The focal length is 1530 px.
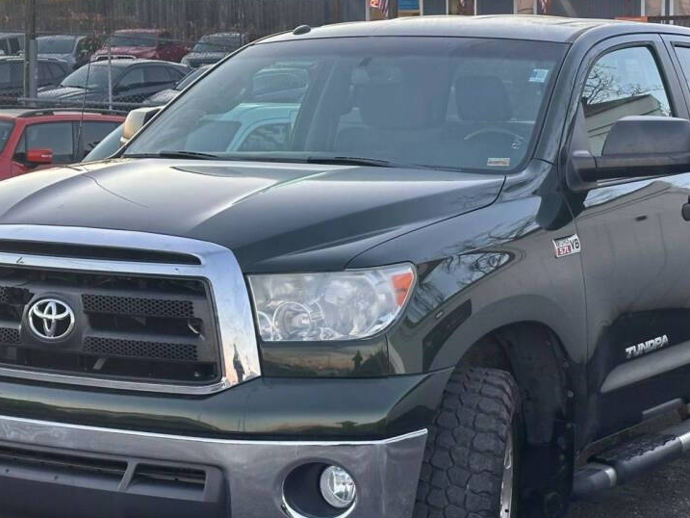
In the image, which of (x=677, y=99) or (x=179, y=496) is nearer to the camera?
(x=179, y=496)

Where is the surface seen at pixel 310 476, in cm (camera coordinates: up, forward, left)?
(-58, 414, 9)

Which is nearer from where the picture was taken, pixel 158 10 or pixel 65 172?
pixel 65 172

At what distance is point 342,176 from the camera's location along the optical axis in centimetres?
485

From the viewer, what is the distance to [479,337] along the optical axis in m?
4.45

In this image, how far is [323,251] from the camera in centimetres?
418

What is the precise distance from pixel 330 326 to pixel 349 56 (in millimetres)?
1866

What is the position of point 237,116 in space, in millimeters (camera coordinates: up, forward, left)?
(526, 5717, 399)

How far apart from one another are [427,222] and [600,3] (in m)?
43.7

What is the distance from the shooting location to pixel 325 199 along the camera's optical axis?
4.49 m

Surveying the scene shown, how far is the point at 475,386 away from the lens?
4476 mm

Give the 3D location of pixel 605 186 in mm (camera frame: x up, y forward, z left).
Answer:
(250, 5241, -898)

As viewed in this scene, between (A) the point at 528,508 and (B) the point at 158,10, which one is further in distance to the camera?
(B) the point at 158,10

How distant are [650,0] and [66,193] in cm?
4369

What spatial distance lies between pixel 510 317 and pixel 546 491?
720 millimetres

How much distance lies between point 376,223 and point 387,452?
0.66 meters

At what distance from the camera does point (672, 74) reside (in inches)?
238

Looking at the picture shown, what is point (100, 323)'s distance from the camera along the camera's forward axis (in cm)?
421

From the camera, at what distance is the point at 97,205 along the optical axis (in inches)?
175

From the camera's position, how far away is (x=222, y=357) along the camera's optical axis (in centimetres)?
409

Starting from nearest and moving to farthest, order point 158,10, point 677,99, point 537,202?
point 537,202, point 677,99, point 158,10

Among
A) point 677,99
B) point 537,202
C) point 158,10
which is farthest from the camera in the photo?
point 158,10

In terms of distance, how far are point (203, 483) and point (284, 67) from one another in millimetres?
2204
